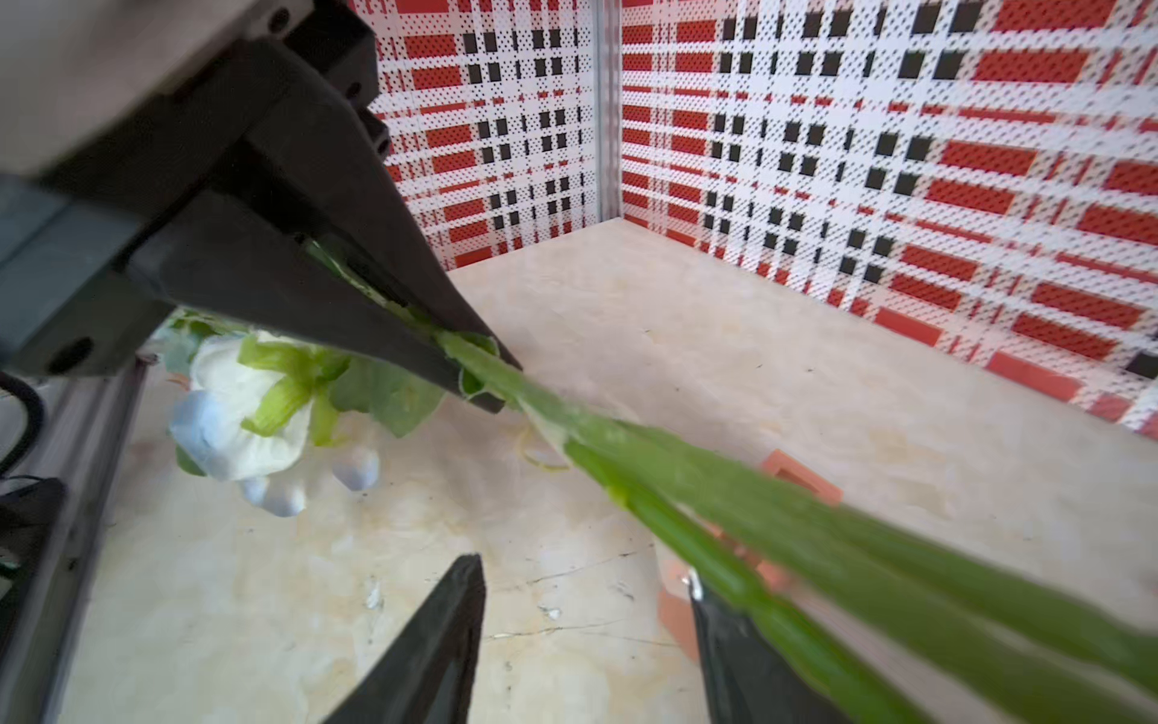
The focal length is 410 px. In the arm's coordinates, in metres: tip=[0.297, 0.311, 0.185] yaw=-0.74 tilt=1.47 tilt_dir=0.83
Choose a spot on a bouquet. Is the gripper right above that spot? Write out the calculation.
Bouquet: pixel (239, 406)
Going straight down, the gripper lands at: (586, 587)
Offset right in the picture ≈ -0.125 m
Offset up in the picture ≈ 0.060 m
Picture right, in the arm's axes = (cos(yaw), sin(yaw)) = (cos(-0.74), sin(-0.74)) = (0.738, -0.674)
Picture up, in the arm's axes = (-sin(yaw), cos(yaw)) = (0.674, 0.738)
Move = offset right * picture right + offset up * picture up = -0.125 * (0.738, -0.674) + 0.060 * (0.674, 0.738) = (-0.052, 0.129) m
New position = tip + move = (0.297, 0.311) + (-0.052, 0.129) = (0.245, 0.440) m
Length of the move = sqrt((-0.052)^2 + 0.129^2) = 0.139 m
Lined up (within 0.02 m)? 0.139 >= 0.02, so no
